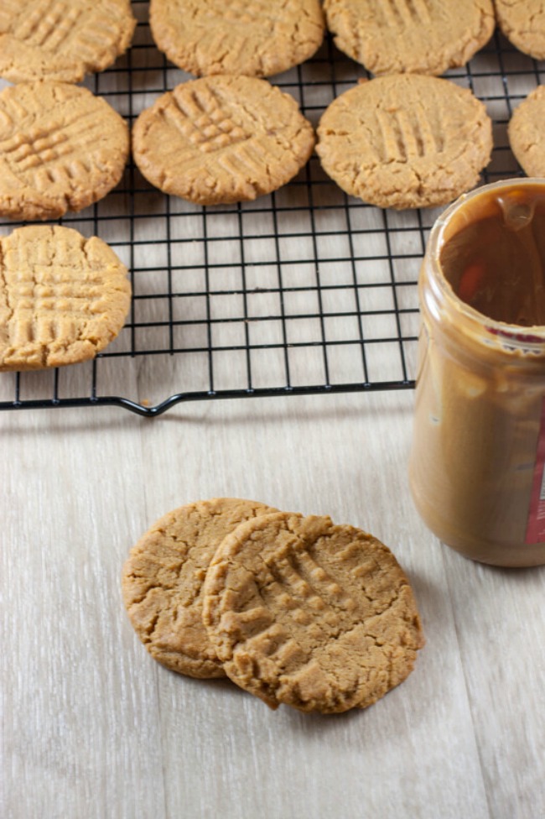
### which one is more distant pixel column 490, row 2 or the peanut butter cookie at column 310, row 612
pixel column 490, row 2

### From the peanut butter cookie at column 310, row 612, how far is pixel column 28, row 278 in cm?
approximately 15.9 cm

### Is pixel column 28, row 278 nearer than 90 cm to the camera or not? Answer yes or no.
yes

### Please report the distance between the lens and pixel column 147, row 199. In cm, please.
approximately 58.2 cm

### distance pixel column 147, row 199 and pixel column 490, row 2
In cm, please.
approximately 15.6 cm

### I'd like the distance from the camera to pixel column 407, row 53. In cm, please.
approximately 59.5 cm

